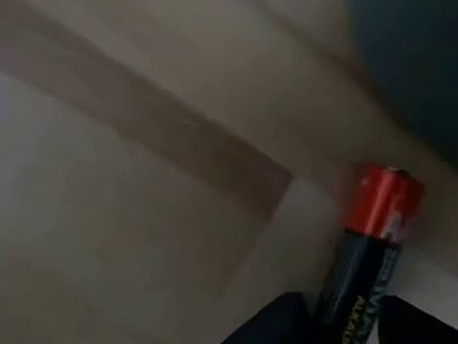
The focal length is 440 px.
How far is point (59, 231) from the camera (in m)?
0.093
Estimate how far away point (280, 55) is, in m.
0.094
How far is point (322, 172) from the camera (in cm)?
10.1
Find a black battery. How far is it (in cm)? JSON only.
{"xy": [368, 252], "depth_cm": 9.6}
